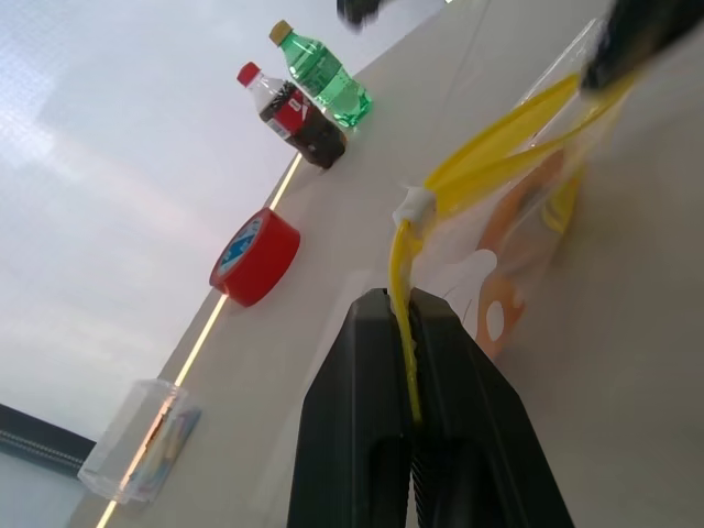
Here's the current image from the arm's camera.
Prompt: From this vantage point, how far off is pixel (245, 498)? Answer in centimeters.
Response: 28.7

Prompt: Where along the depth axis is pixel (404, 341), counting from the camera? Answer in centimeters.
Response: 7.2

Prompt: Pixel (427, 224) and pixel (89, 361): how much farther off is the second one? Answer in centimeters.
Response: 66.8

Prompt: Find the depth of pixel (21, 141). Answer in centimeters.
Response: 69.9

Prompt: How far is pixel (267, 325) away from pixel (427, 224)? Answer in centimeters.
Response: 37.6

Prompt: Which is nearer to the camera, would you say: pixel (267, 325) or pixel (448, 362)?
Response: pixel (448, 362)

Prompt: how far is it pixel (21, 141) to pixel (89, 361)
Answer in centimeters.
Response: 38.4

